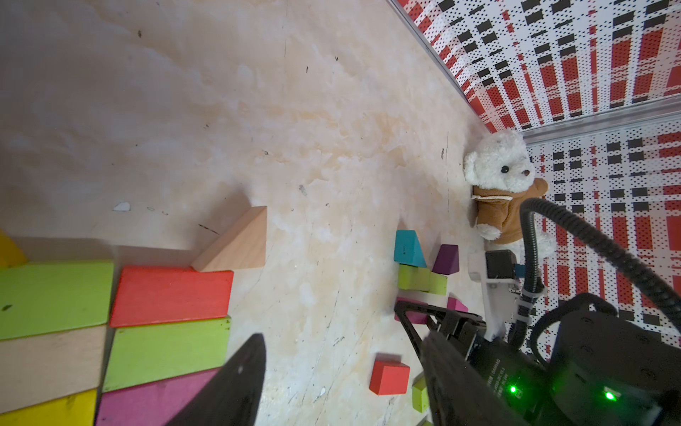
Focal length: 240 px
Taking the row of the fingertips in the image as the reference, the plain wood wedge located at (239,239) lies above it.
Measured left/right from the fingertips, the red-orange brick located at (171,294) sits 10.4 centimetres left.
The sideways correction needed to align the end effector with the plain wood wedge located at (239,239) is 6.9 centimetres left.
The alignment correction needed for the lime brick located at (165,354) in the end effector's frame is 10.5 centimetres left and 4.7 centimetres down.
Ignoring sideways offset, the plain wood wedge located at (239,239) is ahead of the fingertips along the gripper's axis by 7.1 centimetres.
